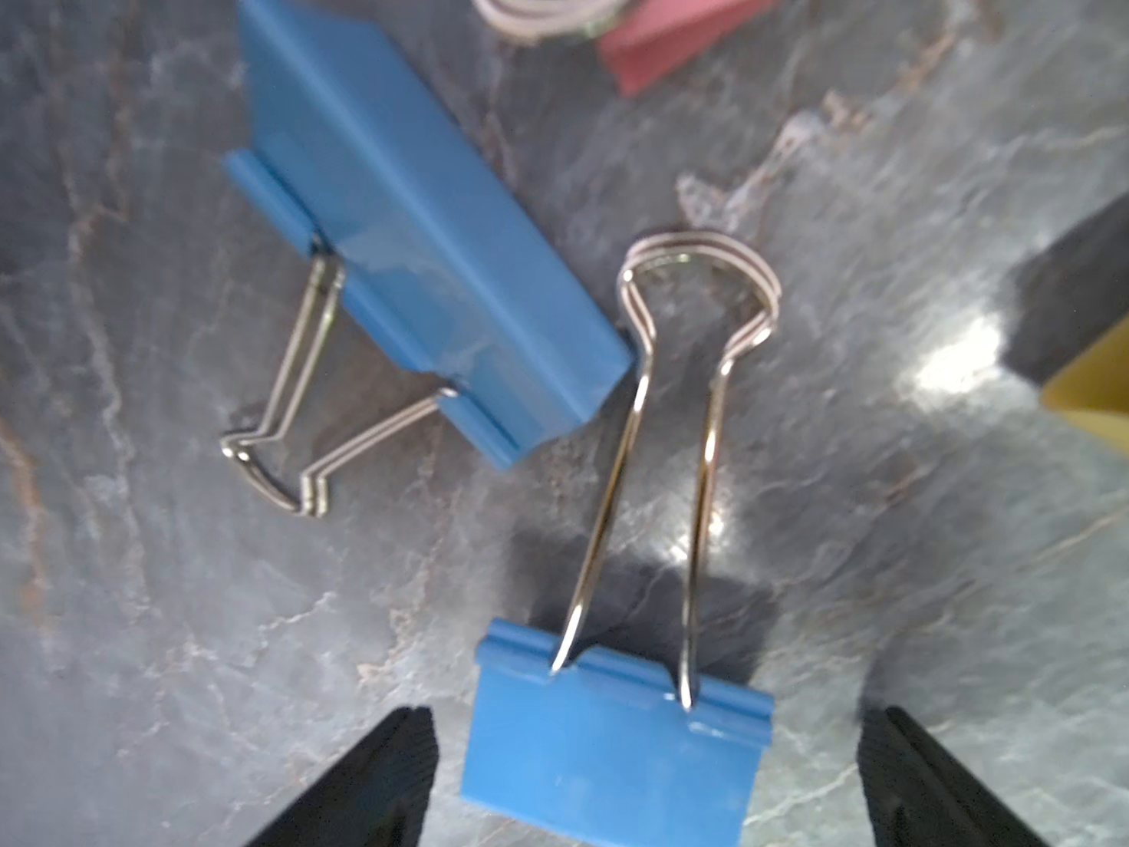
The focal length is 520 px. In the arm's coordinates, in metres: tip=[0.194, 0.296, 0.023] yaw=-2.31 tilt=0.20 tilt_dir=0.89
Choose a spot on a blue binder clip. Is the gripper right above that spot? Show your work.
Blue binder clip: at (610, 772)
Going straight down, the gripper lands at: (644, 743)
Offset right in the picture ≈ -0.005 m
Offset up in the picture ≈ 0.001 m
Picture right, in the arm's axes = (cos(yaw), sin(yaw)) = (cos(-2.31), sin(-2.31)) = (-0.674, -0.739)
Picture up, in the arm's axes = (-sin(yaw), cos(yaw)) = (0.739, -0.674)
Move = offset right × picture right + offset up × picture up = -0.005 × (-0.674, -0.739) + 0.001 × (0.739, -0.674) = (0.004, 0.003) m
Target = tip + move = (0.194, 0.296) + (0.004, 0.003) = (0.198, 0.299) m
Distance to move = √(0.004² + 0.003²) = 0.005 m
Lined up (within 0.02 m)? 0.005 < 0.02, so yes
